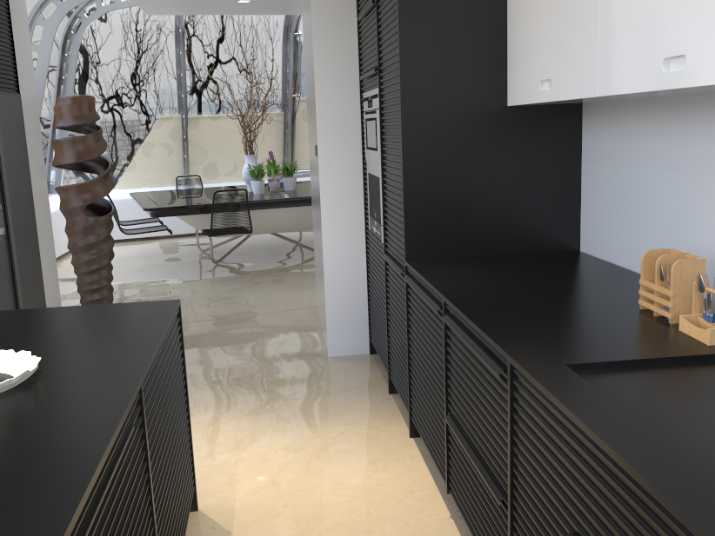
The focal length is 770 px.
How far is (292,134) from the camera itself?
1164 cm

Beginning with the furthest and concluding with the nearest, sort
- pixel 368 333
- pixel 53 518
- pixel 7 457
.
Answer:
pixel 368 333 > pixel 7 457 > pixel 53 518

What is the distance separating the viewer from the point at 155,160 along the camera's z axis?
11.2 m

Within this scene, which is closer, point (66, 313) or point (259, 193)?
point (66, 313)

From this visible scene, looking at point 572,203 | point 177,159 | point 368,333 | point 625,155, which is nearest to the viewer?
point 625,155

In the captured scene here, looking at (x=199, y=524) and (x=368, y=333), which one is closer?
(x=199, y=524)

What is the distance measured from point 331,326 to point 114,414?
10.8 ft

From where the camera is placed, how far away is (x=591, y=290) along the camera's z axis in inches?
108

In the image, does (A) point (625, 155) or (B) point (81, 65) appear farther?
(B) point (81, 65)

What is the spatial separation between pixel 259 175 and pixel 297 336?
3.72 metres

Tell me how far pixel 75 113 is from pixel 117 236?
15.3 ft

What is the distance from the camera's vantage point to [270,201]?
8.07 metres

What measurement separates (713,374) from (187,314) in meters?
5.00

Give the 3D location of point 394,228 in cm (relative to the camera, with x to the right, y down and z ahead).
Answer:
(18, -20, 383)

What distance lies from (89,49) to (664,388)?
1007cm

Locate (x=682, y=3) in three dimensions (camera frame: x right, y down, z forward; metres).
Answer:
(0.82, -0.67, 2.00)

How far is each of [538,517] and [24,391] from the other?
1308 mm

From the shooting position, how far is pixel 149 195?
925 centimetres

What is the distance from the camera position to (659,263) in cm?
234

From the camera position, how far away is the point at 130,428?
70.0 inches

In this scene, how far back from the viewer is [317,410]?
13.3 feet

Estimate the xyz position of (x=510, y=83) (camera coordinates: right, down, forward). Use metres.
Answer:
(0.66, -0.80, 3.38)

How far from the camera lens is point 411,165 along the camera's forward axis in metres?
3.43
